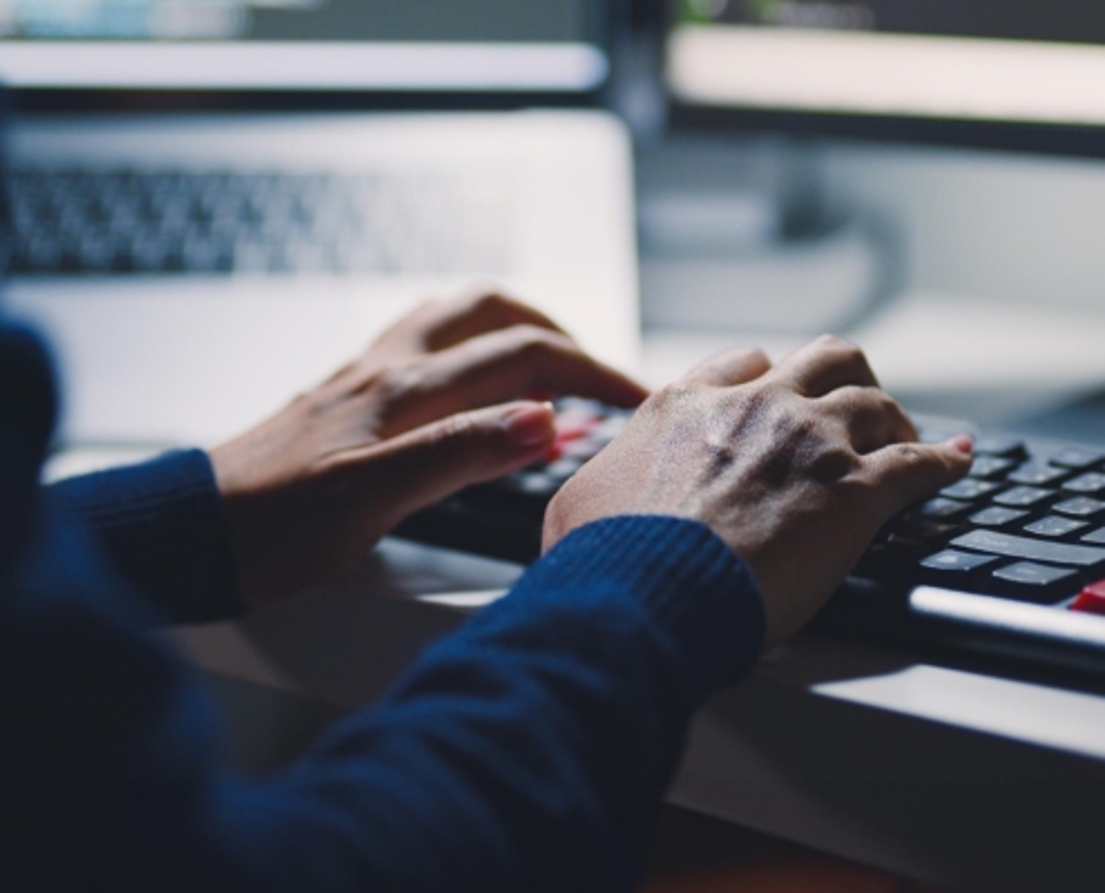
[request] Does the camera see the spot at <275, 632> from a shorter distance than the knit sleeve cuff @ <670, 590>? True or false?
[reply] False.
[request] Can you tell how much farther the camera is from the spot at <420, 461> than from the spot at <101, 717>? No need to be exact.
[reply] 29 centimeters.
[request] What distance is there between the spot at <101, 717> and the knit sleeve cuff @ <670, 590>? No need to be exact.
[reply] 22 centimeters.
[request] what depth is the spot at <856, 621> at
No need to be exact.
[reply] 78 centimeters.
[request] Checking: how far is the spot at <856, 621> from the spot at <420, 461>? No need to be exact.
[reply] 22 centimeters.
